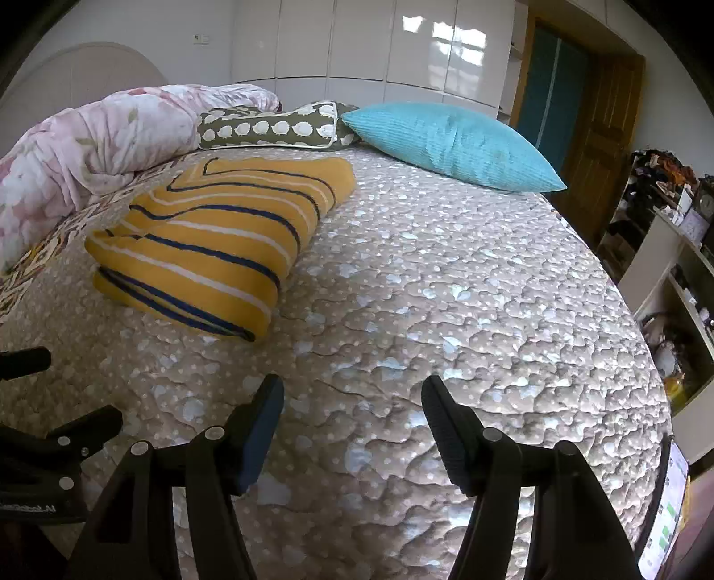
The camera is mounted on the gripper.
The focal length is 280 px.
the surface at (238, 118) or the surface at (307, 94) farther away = the surface at (307, 94)
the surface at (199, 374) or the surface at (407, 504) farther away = the surface at (199, 374)
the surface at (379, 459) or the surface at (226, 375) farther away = the surface at (226, 375)
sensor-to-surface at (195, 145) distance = 55.7 cm
